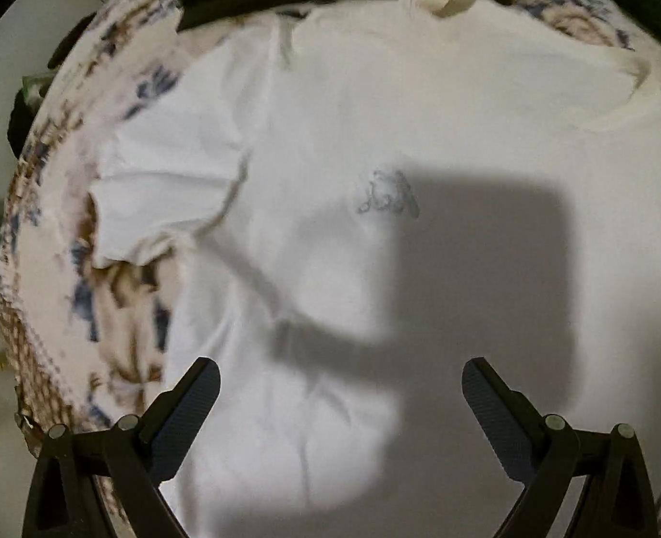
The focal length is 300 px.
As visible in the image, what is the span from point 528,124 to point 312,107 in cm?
13.0

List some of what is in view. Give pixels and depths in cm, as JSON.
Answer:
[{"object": "white t-shirt", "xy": [385, 283], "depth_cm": 14.4}]

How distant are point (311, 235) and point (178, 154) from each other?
12.4 centimetres

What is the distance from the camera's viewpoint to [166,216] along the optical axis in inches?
7.08

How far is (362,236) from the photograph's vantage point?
0.15m

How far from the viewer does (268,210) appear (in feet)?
0.53

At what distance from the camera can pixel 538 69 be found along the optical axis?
0.12 m

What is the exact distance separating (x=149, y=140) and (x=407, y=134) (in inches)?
7.92

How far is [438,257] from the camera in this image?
5.44 inches

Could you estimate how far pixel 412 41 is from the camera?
0.489ft

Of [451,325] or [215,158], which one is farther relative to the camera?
[215,158]

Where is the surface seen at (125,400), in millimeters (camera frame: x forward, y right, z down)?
(180, -167, 106)

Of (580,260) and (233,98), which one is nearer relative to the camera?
(580,260)

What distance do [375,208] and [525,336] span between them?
0.335 feet

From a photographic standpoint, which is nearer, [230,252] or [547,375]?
[547,375]

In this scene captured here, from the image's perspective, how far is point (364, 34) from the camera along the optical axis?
0.16 metres

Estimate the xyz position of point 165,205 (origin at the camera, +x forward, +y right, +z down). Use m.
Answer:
(0.181, -0.116, -0.044)

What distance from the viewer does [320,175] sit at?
157mm
